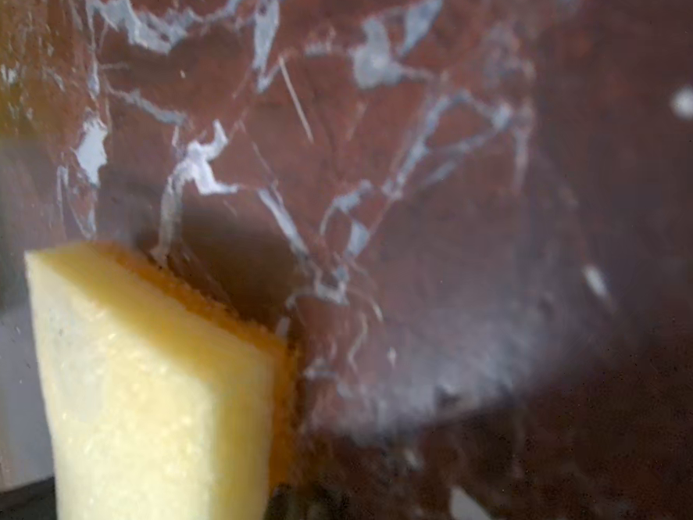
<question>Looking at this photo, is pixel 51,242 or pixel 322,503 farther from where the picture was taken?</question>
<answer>Comparing how far pixel 51,242 and pixel 322,503 are from the camera, the farther is pixel 51,242.</answer>
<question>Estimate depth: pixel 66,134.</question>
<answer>From the lens, pixel 66,134 is about 14.4 centimetres away.</answer>
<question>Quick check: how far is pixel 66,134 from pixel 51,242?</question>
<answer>In the real scene, pixel 66,134 and pixel 51,242 are separated by 4.2 centimetres, point to point.</answer>
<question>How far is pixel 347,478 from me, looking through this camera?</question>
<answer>Measured from the camera, pixel 347,478 is 9.4 centimetres away.</answer>
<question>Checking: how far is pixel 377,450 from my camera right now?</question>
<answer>Seen from the camera, pixel 377,450 lies at a depth of 8.8 centimetres.</answer>
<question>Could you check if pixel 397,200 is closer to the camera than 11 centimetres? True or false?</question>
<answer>true</answer>
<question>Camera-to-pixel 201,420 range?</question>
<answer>Pixel 201,420 lies at roughly 8.4 centimetres from the camera.</answer>
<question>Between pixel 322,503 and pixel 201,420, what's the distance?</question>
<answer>In the real scene, pixel 322,503 and pixel 201,420 are separated by 3.0 centimetres, point to point.</answer>
